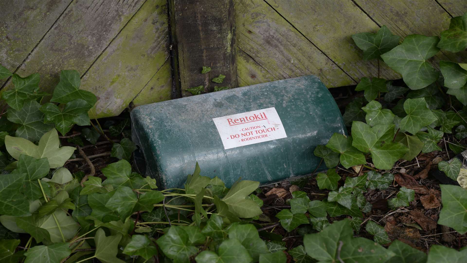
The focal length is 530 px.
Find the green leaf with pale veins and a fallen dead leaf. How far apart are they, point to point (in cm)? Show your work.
Green leaf with pale veins: at (414, 60), depth ≈ 79.8 cm
Fallen dead leaf: at (423, 220), depth ≈ 74.3 cm
Offset across the image ≈ 23.3 cm
Depth offset = 79.8 - 74.3 = 5.5 cm
Distance = √(offset across the image² + depth offset²) = √(23.3² + 5.5²) = 23.9 cm
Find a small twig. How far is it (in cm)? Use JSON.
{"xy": [91, 156], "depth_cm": 84.0}
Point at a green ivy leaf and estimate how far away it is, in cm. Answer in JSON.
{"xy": [348, 248], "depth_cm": 55.1}
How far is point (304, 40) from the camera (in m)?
0.85
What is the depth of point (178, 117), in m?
0.74
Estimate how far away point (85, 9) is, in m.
0.75
